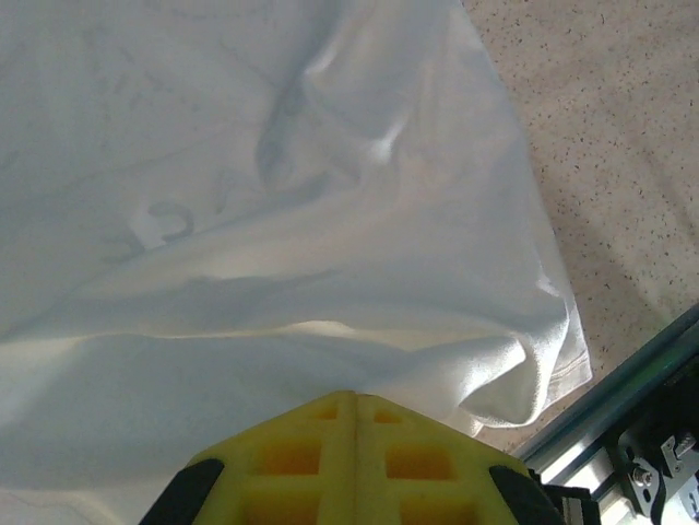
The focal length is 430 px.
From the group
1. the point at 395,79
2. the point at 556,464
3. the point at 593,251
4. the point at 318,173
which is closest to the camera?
the point at 318,173

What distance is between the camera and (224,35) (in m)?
0.232

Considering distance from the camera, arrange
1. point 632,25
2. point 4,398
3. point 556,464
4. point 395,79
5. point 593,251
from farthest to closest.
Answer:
point 632,25 → point 593,251 → point 556,464 → point 395,79 → point 4,398

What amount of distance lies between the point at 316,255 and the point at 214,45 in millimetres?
127

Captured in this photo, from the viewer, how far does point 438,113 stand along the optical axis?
27.8 cm

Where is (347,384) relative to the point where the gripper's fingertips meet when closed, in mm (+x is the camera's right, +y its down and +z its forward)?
(-2, 33, 140)

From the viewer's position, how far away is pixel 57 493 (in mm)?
189

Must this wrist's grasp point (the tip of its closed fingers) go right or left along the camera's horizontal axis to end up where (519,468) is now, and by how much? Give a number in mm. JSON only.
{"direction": "right", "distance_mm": 24}

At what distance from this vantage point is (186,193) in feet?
0.716

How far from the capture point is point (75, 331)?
0.643 feet

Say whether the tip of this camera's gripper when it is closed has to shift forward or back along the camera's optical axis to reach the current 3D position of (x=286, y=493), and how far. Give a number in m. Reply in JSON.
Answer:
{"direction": "back", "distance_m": 0.035}

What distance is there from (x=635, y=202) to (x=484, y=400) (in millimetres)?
216

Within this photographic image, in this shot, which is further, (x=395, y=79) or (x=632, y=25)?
(x=632, y=25)

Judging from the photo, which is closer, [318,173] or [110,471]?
[110,471]

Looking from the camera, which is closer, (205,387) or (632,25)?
(205,387)

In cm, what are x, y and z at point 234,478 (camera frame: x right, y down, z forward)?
(-1.6, 3.1, 6.0)

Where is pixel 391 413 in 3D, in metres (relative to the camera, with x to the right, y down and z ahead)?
(0.008, 0.029, 0.081)

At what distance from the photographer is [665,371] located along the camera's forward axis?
13.21 inches

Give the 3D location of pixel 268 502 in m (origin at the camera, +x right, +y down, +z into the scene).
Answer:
(-0.011, 0.034, 0.059)

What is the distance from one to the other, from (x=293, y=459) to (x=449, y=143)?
24.7cm

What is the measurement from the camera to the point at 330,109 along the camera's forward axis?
0.823ft

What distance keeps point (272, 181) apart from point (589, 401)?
0.273m

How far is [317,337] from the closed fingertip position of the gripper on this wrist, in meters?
0.142

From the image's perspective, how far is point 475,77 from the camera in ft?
0.957

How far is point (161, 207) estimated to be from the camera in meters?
0.213

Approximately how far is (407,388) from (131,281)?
6.11 inches

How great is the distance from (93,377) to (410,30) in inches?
10.68
